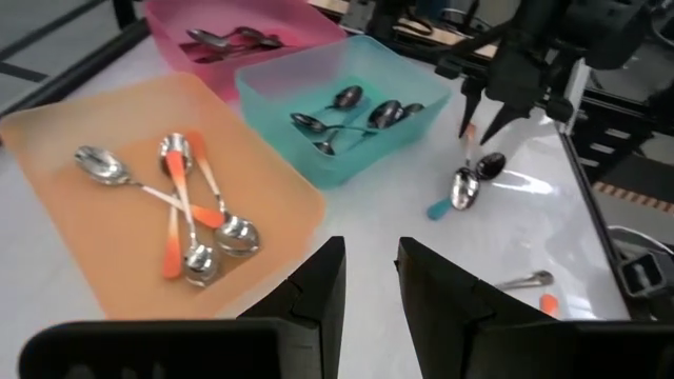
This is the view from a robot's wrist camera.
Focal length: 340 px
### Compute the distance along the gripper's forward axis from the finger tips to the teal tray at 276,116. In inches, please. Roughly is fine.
about 12 in

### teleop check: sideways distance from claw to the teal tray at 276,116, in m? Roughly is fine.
left by 0.08 m

